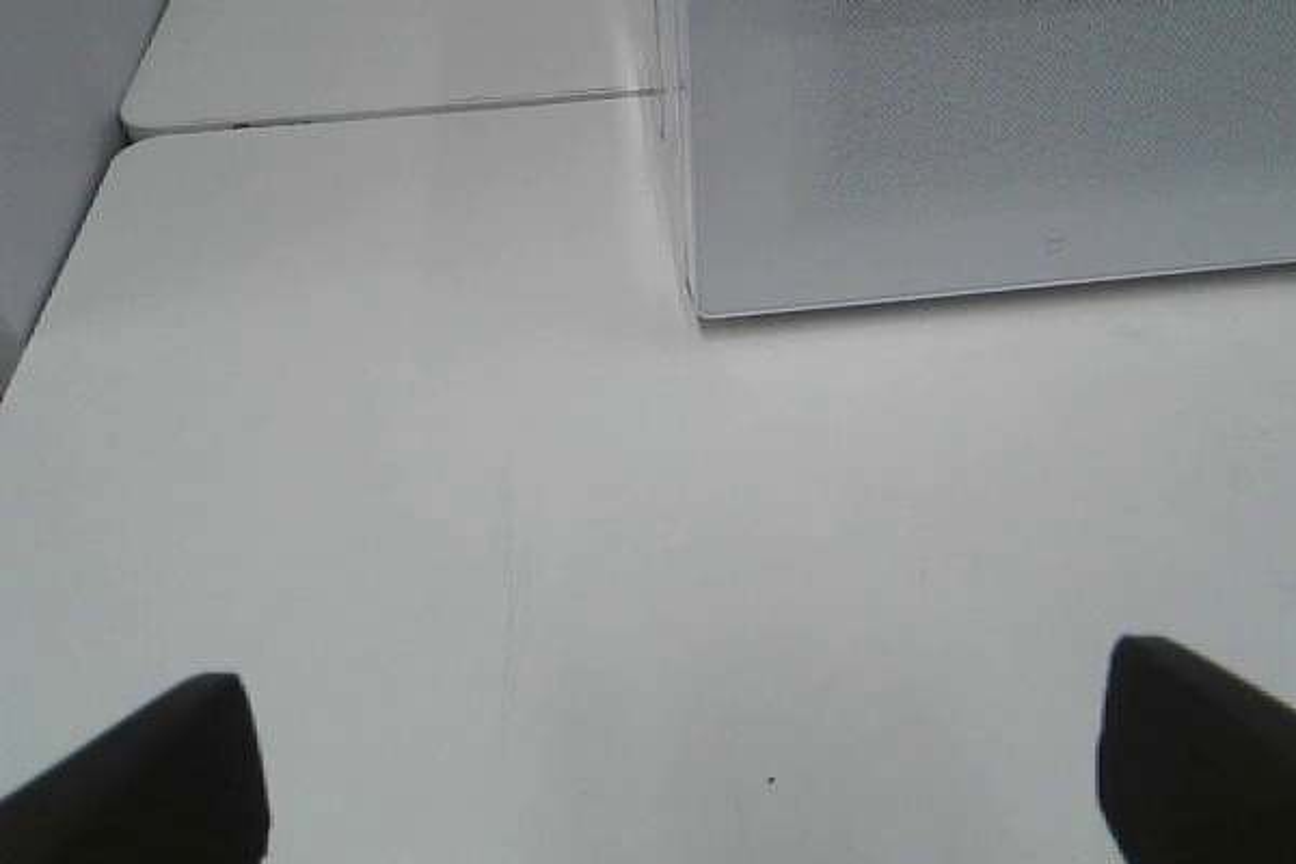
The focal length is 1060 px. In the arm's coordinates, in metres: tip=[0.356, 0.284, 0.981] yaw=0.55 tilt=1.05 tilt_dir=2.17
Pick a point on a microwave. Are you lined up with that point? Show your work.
Microwave: at (860, 150)
Going straight down, the gripper lands: below the image
Gap right in the image ~ 0.065 m
Gap up in the image ~ 0.347 m
Image right, in the arm's axes = (cos(yaw), sin(yaw)) = (cos(0.55), sin(0.55)) = (0.853, 0.523)
Image up, in the arm's axes = (-sin(yaw), cos(yaw)) = (-0.523, 0.853)
Move = gap right * image right + gap up * image up = 0.065 * (0.853, 0.523) + 0.347 * (-0.523, 0.853) = (-0.126, 0.330) m
New position = tip + move = (0.356, 0.284) + (-0.126, 0.330) = (0.230, 0.614) m
Distance to move = sqrt((-0.126)**2 + 0.330**2) = 0.353 m
Lined up (within 0.02 m)? 0.353 >= 0.02, so no
